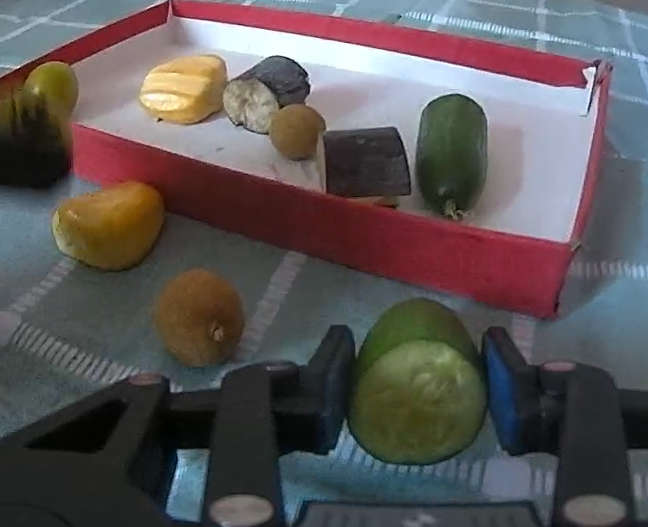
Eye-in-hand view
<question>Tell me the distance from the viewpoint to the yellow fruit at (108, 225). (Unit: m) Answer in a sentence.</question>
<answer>The yellow fruit at (108, 225) sits 0.222 m from the camera.</answer>
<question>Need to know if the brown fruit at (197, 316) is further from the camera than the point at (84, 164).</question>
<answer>No.</answer>
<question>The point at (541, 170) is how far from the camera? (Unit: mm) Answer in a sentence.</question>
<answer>The depth of the point at (541, 170) is 284 mm.</answer>
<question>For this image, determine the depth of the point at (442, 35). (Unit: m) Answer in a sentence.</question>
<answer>The z-distance from the camera to the point at (442, 35) is 0.347 m.</answer>
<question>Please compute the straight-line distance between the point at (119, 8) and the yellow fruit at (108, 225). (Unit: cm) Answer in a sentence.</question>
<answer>The actual distance between the point at (119, 8) and the yellow fruit at (108, 225) is close to 38.5 cm.</answer>
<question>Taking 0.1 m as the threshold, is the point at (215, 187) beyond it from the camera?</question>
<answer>Yes.</answer>
